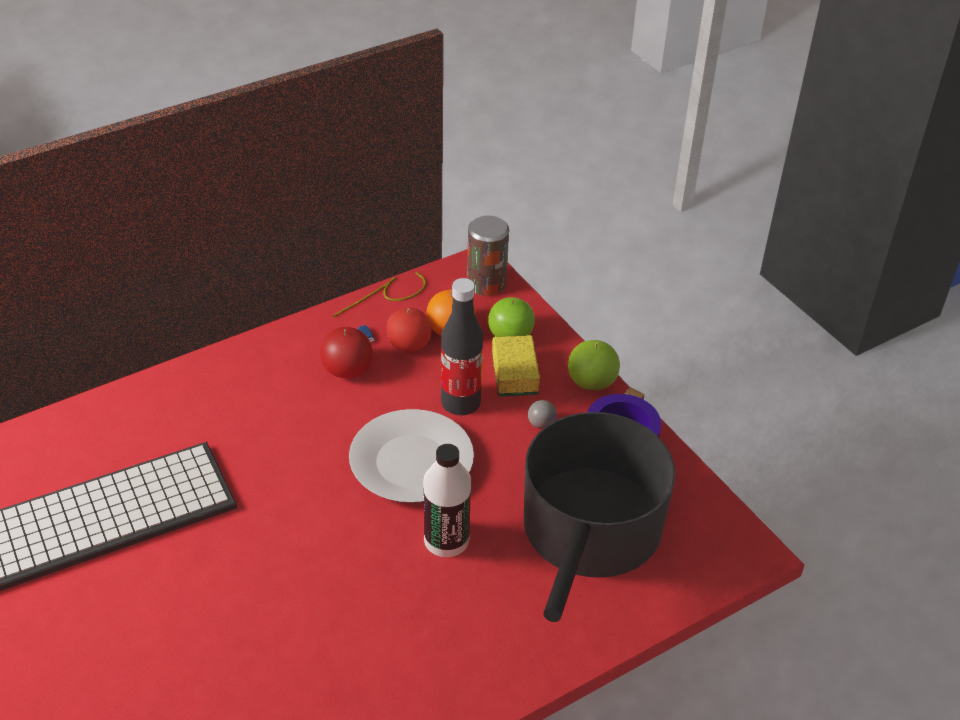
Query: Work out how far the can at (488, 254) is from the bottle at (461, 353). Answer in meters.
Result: My estimate is 0.27m.
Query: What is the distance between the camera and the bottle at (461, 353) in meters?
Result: Estimated at 1.90m.
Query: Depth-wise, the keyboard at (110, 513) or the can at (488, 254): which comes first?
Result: The keyboard.
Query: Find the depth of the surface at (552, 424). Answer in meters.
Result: I'd say 1.82m.
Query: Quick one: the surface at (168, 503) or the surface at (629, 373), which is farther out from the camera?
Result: The surface at (629, 373) is the farther one.
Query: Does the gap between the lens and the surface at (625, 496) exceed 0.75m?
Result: yep
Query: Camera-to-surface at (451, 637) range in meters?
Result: Close to 1.70m.
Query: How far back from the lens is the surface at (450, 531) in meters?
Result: 1.76m.
